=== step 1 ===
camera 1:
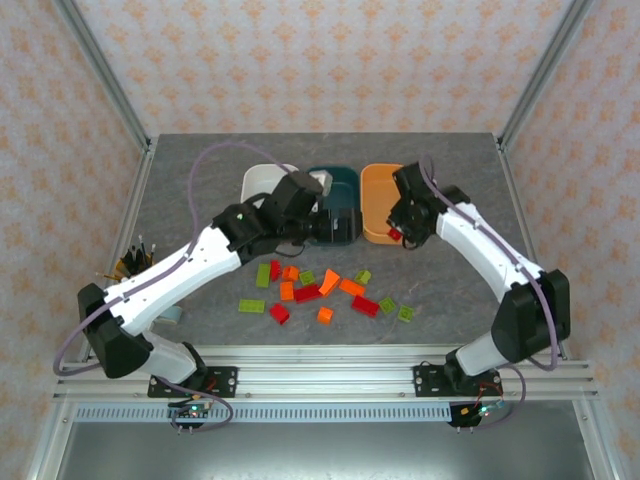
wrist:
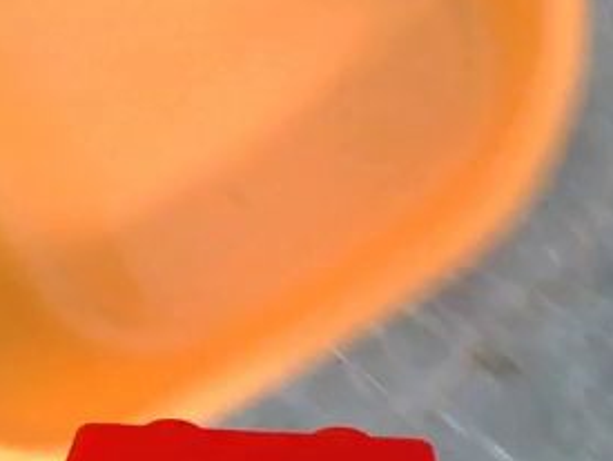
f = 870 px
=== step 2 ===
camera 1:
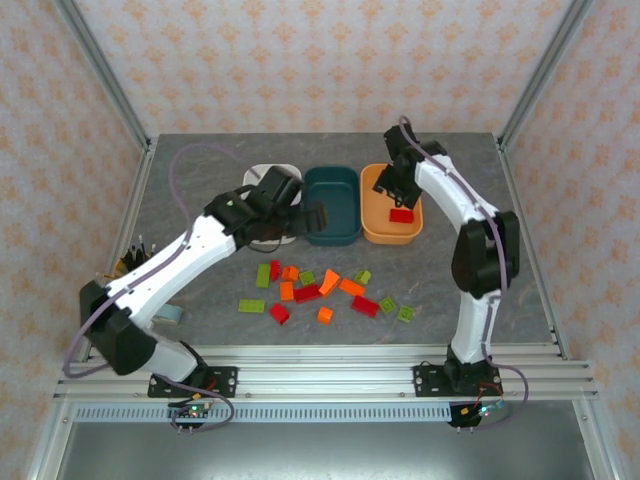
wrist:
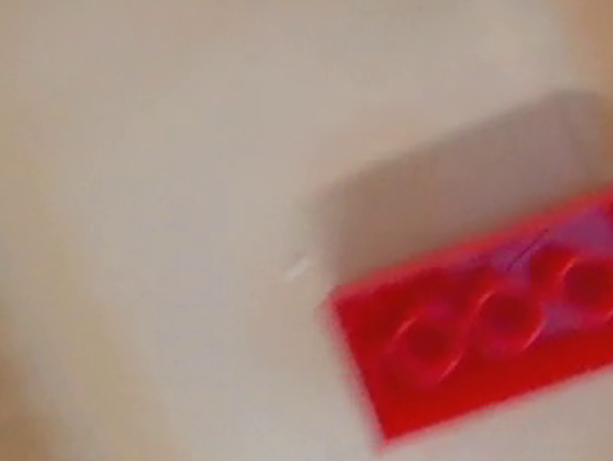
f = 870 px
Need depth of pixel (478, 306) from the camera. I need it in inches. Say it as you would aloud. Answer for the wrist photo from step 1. nine inches
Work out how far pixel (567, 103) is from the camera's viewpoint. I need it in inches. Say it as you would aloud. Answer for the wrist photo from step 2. seven inches
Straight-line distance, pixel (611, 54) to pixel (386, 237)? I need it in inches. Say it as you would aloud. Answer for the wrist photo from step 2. two inches
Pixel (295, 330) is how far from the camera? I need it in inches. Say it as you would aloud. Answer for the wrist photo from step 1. six inches
